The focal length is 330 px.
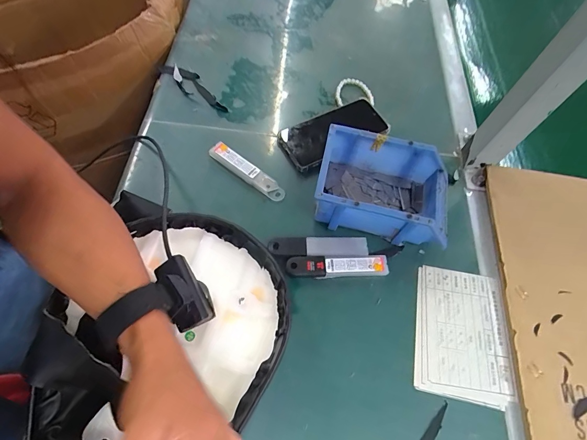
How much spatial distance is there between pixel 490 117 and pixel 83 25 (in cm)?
112.6

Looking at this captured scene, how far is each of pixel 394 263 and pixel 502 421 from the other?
0.665ft

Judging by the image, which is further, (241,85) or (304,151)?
(241,85)

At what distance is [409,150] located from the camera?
436 millimetres

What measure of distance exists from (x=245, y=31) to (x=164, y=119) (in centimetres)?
24.5

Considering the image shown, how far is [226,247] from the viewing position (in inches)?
15.19

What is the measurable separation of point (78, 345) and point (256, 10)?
64.6cm

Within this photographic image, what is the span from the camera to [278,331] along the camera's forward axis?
326 mm

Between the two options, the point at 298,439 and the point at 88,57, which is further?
the point at 88,57

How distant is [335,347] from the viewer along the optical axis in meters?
0.387

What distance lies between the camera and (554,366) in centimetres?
38.3

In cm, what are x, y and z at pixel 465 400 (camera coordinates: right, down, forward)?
(19.1, 20.1, 37.1)

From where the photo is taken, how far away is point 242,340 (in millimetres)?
338

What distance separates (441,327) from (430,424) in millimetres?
106

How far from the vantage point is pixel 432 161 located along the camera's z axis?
0.446 meters

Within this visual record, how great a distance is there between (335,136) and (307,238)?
0.139 meters

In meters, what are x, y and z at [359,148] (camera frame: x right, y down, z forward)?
(0.091, -0.099, 0.458)

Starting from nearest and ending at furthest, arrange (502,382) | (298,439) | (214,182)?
1. (298,439)
2. (502,382)
3. (214,182)

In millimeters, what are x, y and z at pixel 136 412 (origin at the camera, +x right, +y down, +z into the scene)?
(-108, 133, 230)

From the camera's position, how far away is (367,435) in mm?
349

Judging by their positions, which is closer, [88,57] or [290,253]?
[290,253]

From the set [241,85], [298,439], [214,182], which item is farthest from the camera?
[241,85]

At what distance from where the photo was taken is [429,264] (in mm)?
444
